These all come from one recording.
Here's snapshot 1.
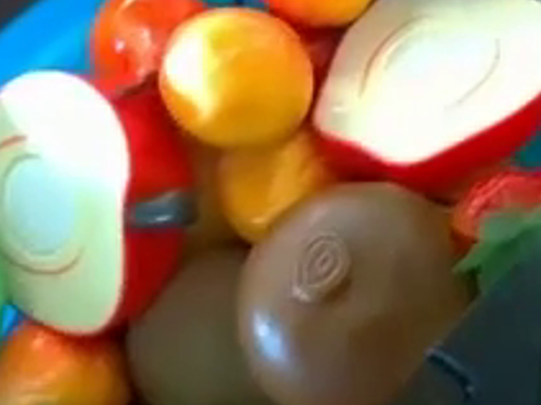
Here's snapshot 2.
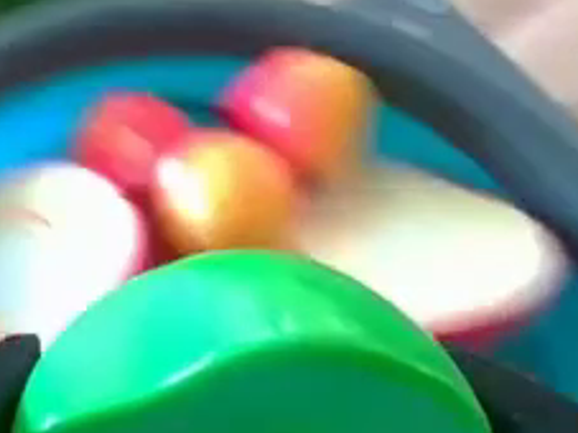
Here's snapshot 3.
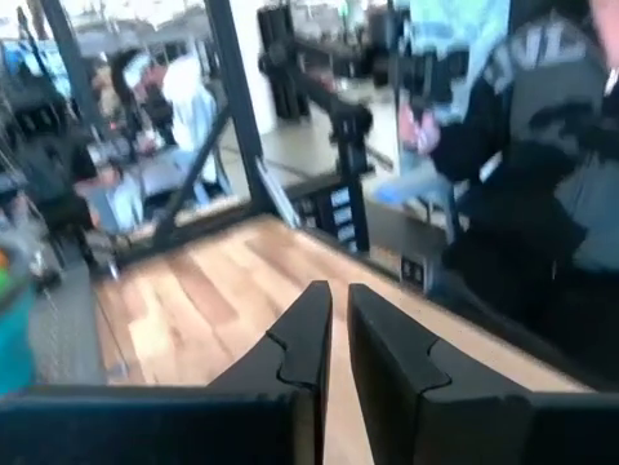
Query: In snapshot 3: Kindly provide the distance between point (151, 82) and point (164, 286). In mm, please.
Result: Between point (151, 82) and point (164, 286), the distance is 1948 millimeters.
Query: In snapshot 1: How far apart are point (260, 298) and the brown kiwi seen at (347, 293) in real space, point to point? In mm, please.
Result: distance from point (260, 298) to the brown kiwi seen at (347, 293) is roughly 17 millimeters
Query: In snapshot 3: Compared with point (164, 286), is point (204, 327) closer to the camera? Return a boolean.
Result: true
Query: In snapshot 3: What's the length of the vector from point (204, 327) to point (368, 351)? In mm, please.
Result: The vector from point (204, 327) to point (368, 351) has a length of 499 millimeters.
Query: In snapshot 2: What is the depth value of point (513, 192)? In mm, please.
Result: The z-distance from the camera to point (513, 192) is 214 millimeters.
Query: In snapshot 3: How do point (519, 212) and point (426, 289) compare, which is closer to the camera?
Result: Between point (426, 289) and point (519, 212), the nearer to the camera turns out to be point (426, 289).
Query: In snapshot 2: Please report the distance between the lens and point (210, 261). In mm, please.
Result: From the lens, point (210, 261) is about 89 millimeters away.
